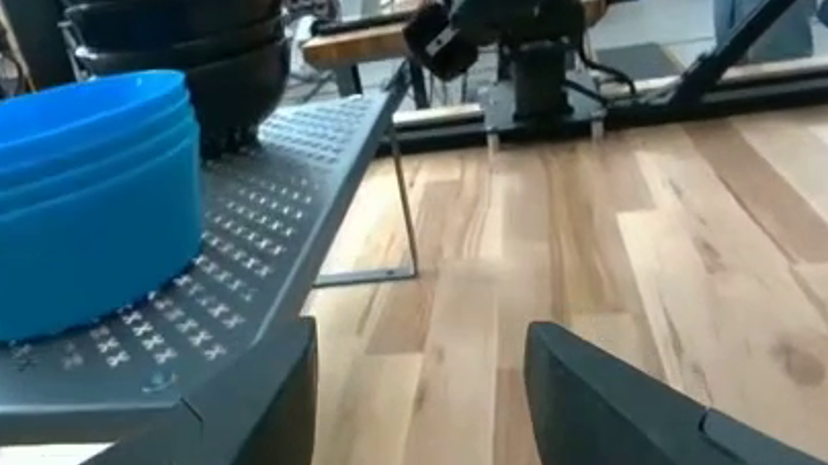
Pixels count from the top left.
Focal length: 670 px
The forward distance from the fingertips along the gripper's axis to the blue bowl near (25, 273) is 0.086 m.
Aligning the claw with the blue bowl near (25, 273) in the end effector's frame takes 0.115 m to the left and 0.022 m down.
